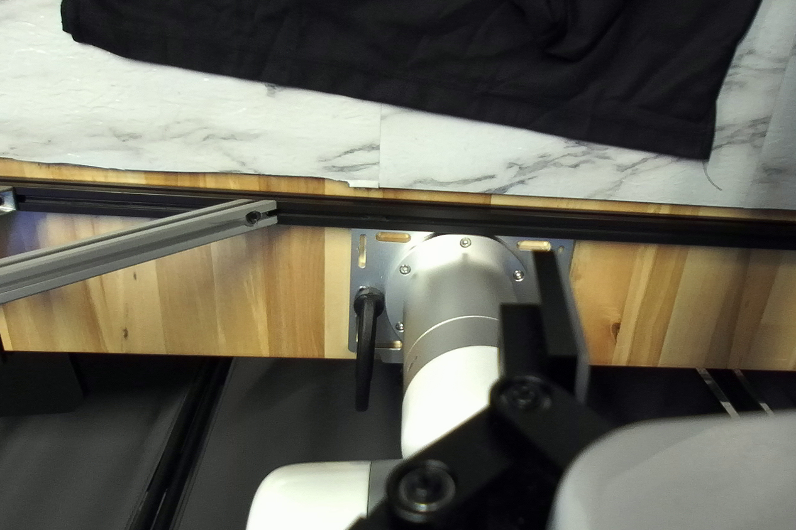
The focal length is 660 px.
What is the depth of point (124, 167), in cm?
49.8
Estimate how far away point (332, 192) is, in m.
0.528
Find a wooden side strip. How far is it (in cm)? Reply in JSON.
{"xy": [197, 284], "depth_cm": 55.6}
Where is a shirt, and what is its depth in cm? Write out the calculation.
Location: (385, 21)
Opposite edges: (75, 40), (740, 40)
Size in the image = 740 - 75 = 665 px
Physical size ≈ 47.0 cm
Depth = focal length · physical size / size in the image = 660 · 47.0 / 665 = 46.6 cm
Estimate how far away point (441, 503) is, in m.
0.093
